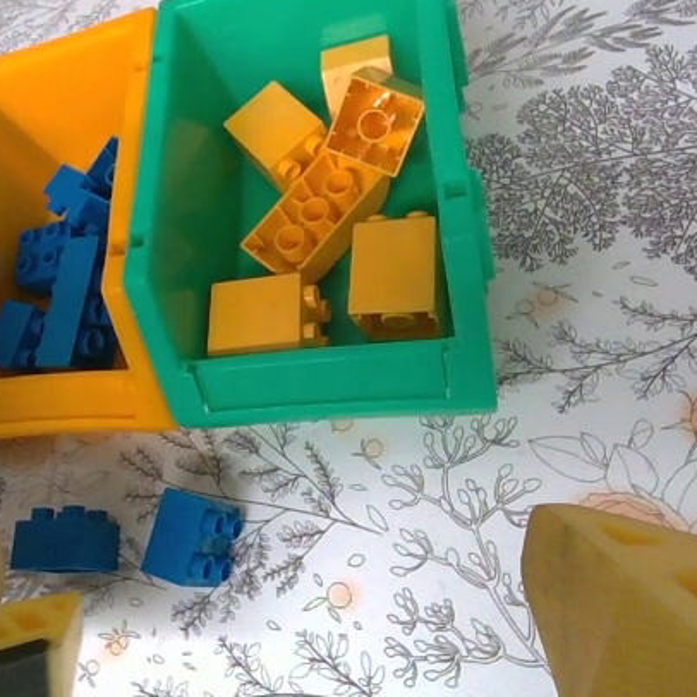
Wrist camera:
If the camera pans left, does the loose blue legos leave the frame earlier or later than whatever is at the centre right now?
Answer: later
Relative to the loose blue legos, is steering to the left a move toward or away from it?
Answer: toward
